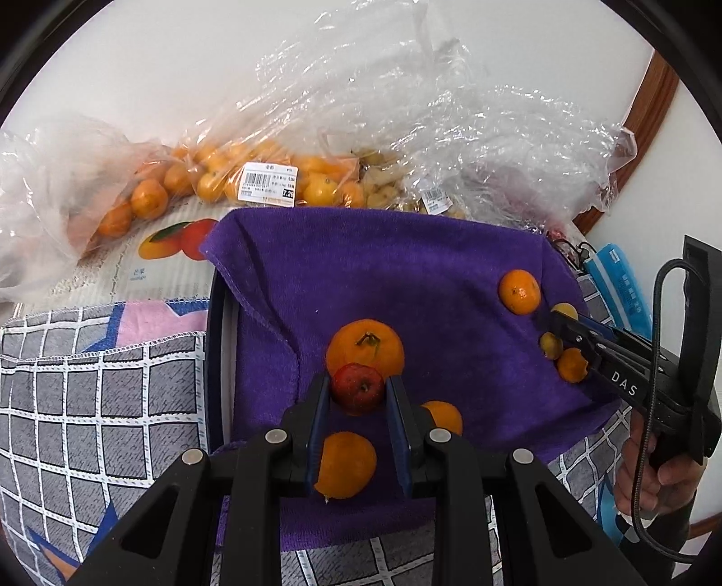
Which is closest to the camera between pixel (318,423) and pixel (319,224)? Answer: pixel (318,423)
From where this photo was taken, how far away is pixel (512,127)? (Unit: m) Answer: 0.19 m
Could you work out the distance between pixel (179,218) and pixel (569,184)? (Unit: m) Answer: 0.39 m
